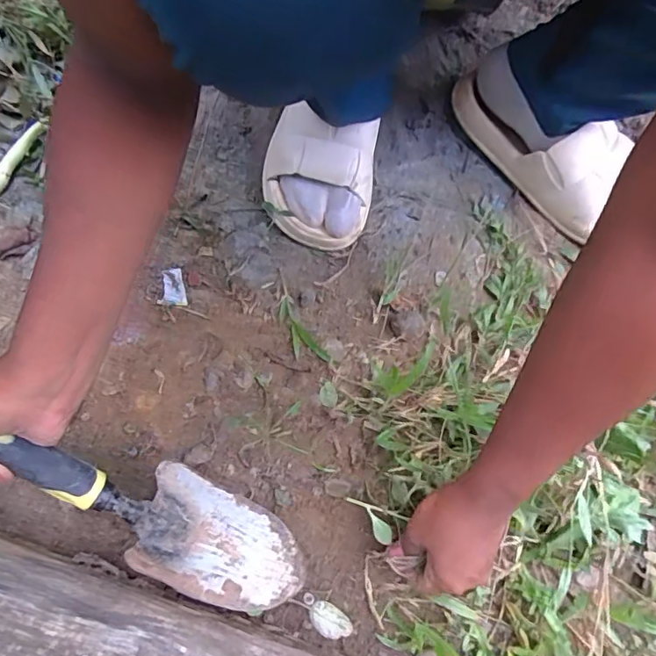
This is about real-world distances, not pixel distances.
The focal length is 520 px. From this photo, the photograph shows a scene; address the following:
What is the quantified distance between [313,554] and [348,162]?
1.167 ft

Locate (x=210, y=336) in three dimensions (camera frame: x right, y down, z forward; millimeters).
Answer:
(-112, 8, 486)

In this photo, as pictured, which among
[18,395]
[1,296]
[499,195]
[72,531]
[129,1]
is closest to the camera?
[129,1]

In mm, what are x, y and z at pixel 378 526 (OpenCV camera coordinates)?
(40, 160, 418)

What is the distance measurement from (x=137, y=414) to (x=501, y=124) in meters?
0.453

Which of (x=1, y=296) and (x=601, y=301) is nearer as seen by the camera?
(x=601, y=301)

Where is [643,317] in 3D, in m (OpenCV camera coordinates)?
(0.145, -0.005, 0.252)

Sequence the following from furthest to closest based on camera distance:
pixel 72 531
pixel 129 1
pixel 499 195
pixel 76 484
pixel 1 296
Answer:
pixel 499 195, pixel 1 296, pixel 72 531, pixel 76 484, pixel 129 1

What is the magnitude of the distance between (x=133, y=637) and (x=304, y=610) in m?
0.161

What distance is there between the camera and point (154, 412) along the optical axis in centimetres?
46.2

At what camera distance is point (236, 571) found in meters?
0.393

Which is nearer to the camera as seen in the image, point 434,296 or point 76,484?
point 76,484

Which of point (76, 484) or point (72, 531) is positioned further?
point (72, 531)

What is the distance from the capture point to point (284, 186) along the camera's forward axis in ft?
1.672

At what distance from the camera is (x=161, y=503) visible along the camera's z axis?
373 millimetres

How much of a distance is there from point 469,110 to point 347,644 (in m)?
0.518

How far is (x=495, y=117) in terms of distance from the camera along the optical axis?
1.768 feet

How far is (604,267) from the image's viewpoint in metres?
0.268

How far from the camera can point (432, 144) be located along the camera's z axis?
22.14 inches

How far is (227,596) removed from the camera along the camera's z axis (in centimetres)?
37.7

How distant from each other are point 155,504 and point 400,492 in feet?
0.671

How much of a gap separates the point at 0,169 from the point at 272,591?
459mm

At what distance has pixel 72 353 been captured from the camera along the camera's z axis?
0.984ft
